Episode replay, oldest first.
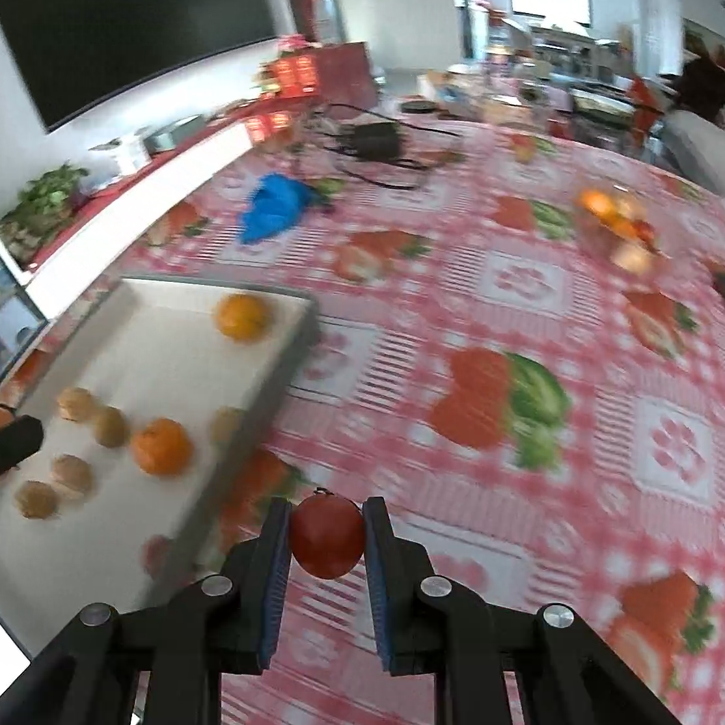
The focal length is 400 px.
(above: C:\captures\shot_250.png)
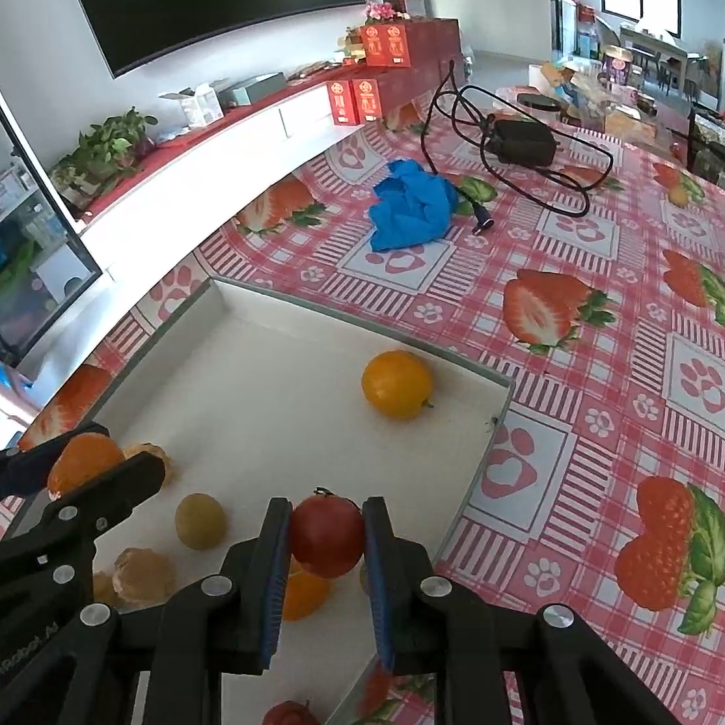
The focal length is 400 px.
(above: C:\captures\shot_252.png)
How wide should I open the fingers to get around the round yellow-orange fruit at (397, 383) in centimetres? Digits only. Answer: 3.7
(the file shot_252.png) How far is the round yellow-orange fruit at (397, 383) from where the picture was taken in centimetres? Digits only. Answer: 19.5
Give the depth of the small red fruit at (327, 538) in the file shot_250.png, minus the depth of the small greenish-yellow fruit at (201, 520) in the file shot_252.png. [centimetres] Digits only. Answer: -7.6
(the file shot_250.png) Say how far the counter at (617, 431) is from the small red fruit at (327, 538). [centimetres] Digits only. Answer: 20.2
